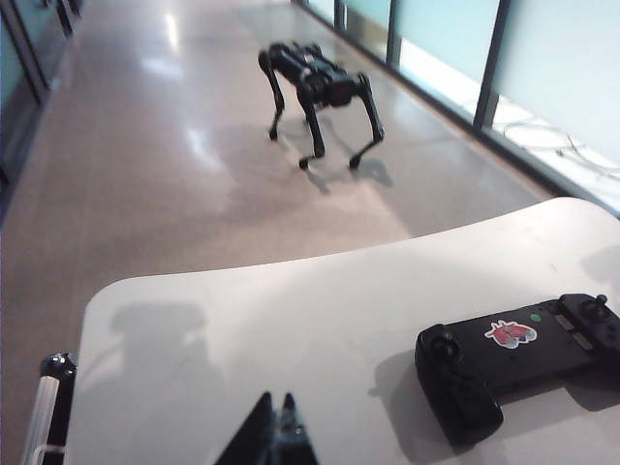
Is the distance from the camera to the spot at pixel [444, 192] smaller than the distance from the camera to the spot at pixel [41, 125]? (yes/no)
=> Yes.
Is the distance from the camera to the spot at pixel [504, 65] smaller than the distance from the camera to the spot at pixel [207, 133]? (yes/no)
=> Yes.
Is the distance from the camera to the spot at pixel [214, 169] smaller than the distance from the camera to the spot at pixel [349, 38]? (yes/no)
=> Yes.
How far from the camera would you say the spot at pixel [309, 152] is (metres)? Reply in plain English.
=> About 2.22 metres.
